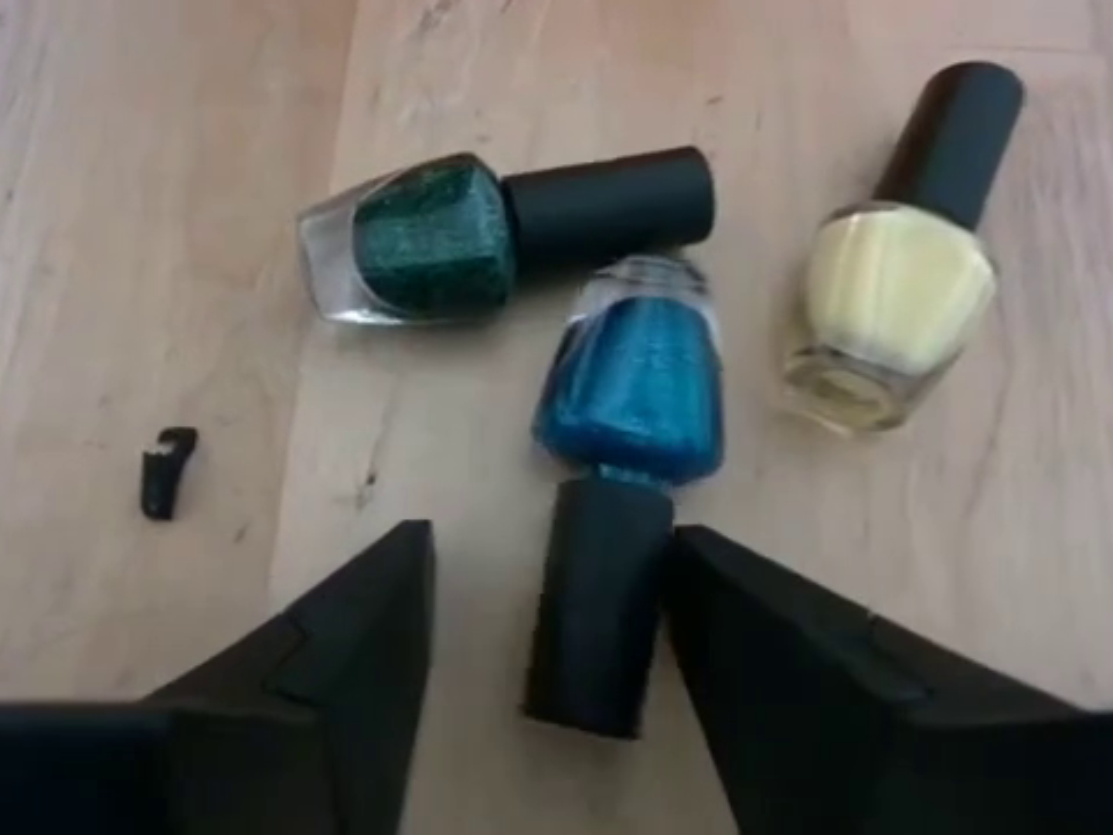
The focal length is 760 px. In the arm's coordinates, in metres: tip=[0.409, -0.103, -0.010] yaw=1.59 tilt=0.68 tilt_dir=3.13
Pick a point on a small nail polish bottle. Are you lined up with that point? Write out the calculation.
Small nail polish bottle: pixel (425, 242)
Spot straight below the gripper: (547, 550)
Error right in the picture ~ -0.018 m
Error up in the picture ~ 0.039 m
Picture right, in the arm's axes = (cos(yaw), sin(yaw)) = (cos(1.59), sin(1.59)) = (-0.019, 1.000)
Picture up, in the arm's axes = (-sin(yaw), cos(yaw)) = (-1.000, -0.019)
Move = error right * picture right + error up * picture up = -0.018 * (-0.019, 1.000) + 0.039 * (-1.000, -0.019) = (-0.039, -0.019) m
Goal = tip + move = (0.409, -0.103) + (-0.039, -0.019) = (0.370, -0.122) m
Length of the move = sqrt((-0.039)**2 + (-0.019)**2) = 0.043 m
Lined up (within 0.02 m)? 0.043 >= 0.02, so no
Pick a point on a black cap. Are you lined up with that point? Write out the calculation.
Black cap: pixel (956, 138)
Spot straight below the gripper: (547, 550)
Error right in the picture ~ 0.057 m
Error up in the picture ~ 0.055 m
Picture right, in the arm's axes = (cos(yaw), sin(yaw)) = (cos(1.59), sin(1.59)) = (-0.019, 1.000)
Picture up, in the arm's axes = (-sin(yaw), cos(yaw)) = (-1.000, -0.019)
Move = error right * picture right + error up * picture up = 0.057 * (-0.019, 1.000) + 0.055 * (-1.000, -0.019) = (-0.056, 0.056) m
Goal = tip + move = (0.409, -0.103) + (-0.056, 0.056) = (0.353, -0.047) m
Length of the move = sqrt((-0.056)**2 + 0.056**2) = 0.079 m
Lined up (within 0.02 m)? 0.079 >= 0.02, so no
